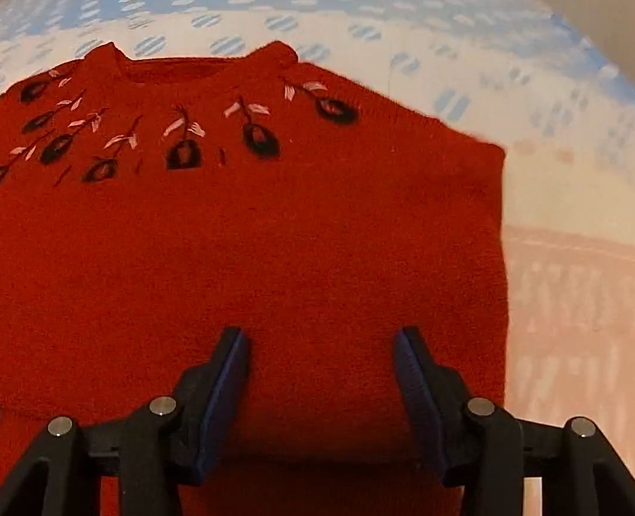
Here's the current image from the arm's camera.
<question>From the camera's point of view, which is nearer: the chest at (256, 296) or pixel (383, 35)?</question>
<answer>chest at (256, 296)</answer>
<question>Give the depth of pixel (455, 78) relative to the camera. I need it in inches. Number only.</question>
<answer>9.6</answer>
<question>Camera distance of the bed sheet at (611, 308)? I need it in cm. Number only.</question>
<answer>14.5</answer>
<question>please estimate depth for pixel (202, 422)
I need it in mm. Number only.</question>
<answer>73</answer>
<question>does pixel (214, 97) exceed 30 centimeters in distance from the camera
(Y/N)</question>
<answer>N</answer>
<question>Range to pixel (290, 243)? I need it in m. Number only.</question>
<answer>0.147</answer>
